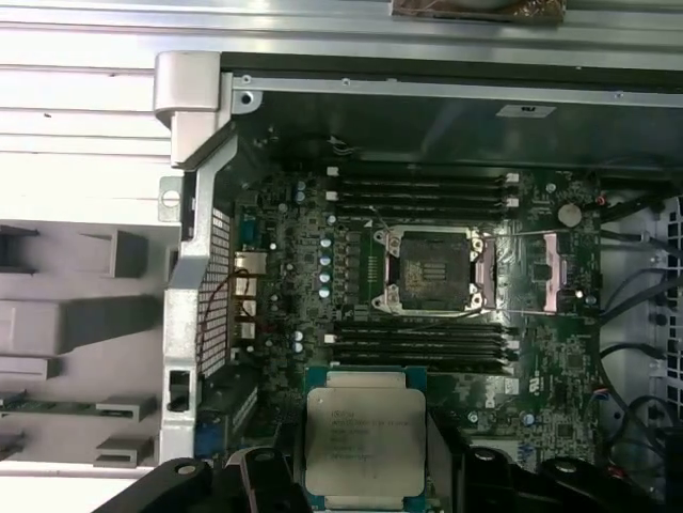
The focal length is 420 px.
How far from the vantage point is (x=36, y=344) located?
22.7 centimetres

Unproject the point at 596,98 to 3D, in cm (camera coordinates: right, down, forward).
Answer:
(13.0, -8.3, 21.3)

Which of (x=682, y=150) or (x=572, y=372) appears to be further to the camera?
(x=572, y=372)

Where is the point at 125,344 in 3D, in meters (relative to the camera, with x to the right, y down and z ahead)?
(-0.188, 0.072, 0.365)

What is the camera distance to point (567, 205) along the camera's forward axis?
35.5cm

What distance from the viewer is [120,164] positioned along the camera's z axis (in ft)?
1.24

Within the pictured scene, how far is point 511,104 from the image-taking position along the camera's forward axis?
0.735ft

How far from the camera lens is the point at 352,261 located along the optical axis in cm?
35.2

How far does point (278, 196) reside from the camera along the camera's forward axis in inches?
14.18

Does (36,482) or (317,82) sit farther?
(36,482)

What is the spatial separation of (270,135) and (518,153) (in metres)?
0.19

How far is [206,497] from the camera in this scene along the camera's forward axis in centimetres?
9.5

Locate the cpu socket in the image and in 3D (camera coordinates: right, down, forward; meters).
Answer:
(432, 273), at (0.077, 0.010, 0.355)

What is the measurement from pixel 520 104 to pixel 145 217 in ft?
1.03

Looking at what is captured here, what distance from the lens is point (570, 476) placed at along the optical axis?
0.10 meters

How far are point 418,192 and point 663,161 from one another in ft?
0.62

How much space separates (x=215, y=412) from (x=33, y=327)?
0.356ft

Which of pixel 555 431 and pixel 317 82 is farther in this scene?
pixel 555 431
